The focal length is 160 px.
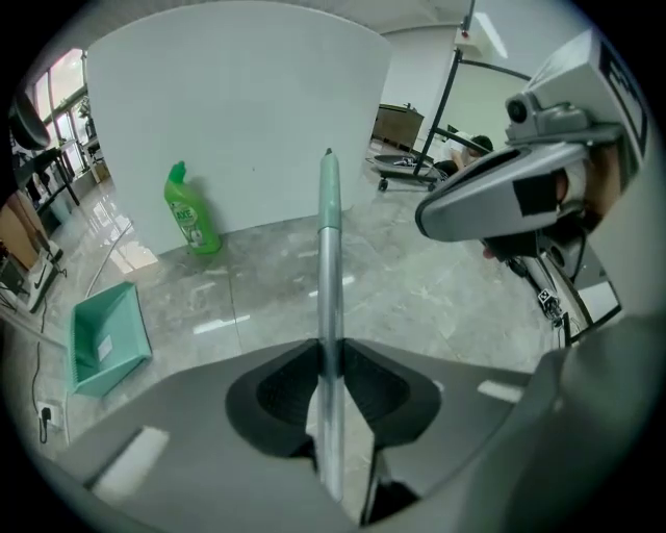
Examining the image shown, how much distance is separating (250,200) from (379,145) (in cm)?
280.7

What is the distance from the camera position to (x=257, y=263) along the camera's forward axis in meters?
0.36

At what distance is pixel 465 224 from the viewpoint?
0.07m

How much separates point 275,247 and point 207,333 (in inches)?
9.97

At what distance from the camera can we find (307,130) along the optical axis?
307 millimetres

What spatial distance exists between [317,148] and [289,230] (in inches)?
9.47

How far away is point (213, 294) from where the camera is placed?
11.39 inches

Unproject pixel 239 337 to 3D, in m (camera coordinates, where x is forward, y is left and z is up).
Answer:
(0.248, 0.164, -0.129)

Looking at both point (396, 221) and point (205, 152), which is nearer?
point (205, 152)

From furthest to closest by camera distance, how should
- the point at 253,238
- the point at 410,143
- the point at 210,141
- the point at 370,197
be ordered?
the point at 410,143, the point at 370,197, the point at 253,238, the point at 210,141

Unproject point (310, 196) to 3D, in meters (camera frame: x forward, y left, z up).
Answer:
(0.453, 0.060, 0.216)

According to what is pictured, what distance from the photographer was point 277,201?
1.361 feet

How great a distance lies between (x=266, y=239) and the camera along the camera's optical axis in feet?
1.34

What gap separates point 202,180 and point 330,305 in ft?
1.34

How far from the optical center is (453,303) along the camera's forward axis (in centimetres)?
36.2

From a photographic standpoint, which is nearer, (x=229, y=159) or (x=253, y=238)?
(x=229, y=159)

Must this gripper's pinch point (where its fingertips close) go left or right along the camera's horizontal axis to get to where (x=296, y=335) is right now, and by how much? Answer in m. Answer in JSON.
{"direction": "left", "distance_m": 0.070}

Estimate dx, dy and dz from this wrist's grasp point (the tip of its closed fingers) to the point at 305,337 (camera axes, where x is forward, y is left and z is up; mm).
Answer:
(160, 53, -76)

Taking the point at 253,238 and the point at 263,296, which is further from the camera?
the point at 253,238

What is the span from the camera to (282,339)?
0.26 metres

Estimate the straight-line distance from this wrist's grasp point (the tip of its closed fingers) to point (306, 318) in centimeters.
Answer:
19.8

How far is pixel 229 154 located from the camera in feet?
0.88

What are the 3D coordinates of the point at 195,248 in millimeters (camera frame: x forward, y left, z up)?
(326, 344, 47)

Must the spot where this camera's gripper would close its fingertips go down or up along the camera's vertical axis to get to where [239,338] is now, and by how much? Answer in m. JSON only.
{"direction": "down", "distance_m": 0.077}

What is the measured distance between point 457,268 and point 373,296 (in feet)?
1.20

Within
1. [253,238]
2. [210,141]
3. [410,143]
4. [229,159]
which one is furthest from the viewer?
[410,143]

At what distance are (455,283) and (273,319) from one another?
0.51 m
